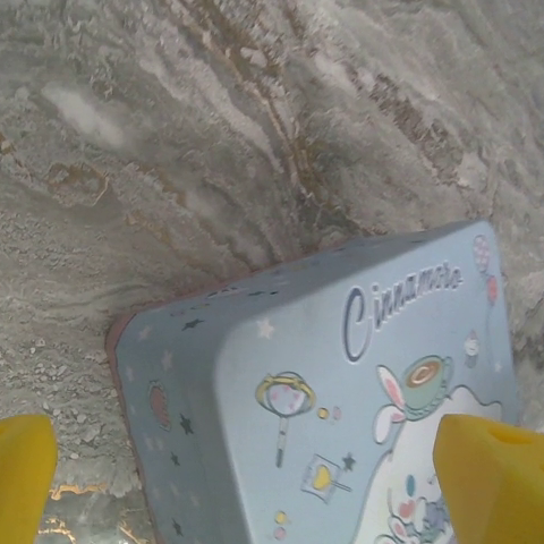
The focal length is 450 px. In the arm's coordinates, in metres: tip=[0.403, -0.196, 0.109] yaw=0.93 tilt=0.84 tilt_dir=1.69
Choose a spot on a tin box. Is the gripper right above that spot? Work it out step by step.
Tin box: at (346, 373)
Where the gripper would land: (88, 385)
Error right in the image ≈ 0.055 m
Error up in the image ≈ 0.007 m
Image right, in the arm's axes = (cos(yaw), sin(yaw)) = (cos(0.93), sin(0.93)) = (0.598, 0.802)
Image up, in the arm's axes = (-sin(yaw), cos(yaw)) = (-0.802, 0.598)
Move = error right × image right + error up × image up = 0.055 × (0.598, 0.802) + 0.007 × (-0.802, 0.598) = (0.027, 0.048) m
Target = tip + move = (0.403, -0.196) + (0.027, 0.048) = (0.430, -0.148) m
Length of the move = √(0.027² + 0.048²) = 0.055 m
Lined up (within 0.02 m)? 0.055 ≥ 0.02, so no
